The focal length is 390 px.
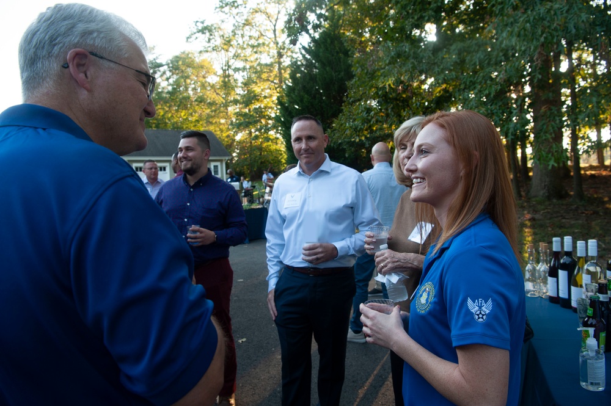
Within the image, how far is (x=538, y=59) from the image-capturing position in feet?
20.2

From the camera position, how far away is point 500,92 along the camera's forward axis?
6945 millimetres

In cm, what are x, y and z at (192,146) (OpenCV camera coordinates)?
(-107, -54, 371)

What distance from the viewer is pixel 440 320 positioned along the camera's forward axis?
1393mm

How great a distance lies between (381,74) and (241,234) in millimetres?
7049

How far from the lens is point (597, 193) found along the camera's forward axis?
44.0 feet

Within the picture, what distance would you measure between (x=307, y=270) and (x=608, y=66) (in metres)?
5.71

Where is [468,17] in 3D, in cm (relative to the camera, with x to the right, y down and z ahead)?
(364, -415, 875)

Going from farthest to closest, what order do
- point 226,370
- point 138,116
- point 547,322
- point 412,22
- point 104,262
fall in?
1. point 412,22
2. point 226,370
3. point 547,322
4. point 138,116
5. point 104,262

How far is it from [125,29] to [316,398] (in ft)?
11.3

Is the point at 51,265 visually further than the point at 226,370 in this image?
No

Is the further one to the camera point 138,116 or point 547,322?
point 547,322

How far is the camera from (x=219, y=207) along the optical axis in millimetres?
3697

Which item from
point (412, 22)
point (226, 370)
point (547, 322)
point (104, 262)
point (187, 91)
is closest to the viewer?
point (104, 262)

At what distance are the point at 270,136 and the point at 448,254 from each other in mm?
30579

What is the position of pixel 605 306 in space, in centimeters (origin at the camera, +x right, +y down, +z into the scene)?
(167, 57, 218)

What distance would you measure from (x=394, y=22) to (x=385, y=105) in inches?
85.1

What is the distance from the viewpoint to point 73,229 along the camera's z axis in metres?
0.84

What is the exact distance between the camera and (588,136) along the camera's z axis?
6.25 meters

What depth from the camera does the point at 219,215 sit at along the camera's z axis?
3709 mm

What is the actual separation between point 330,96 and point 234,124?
1031cm

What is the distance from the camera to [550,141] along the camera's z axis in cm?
648
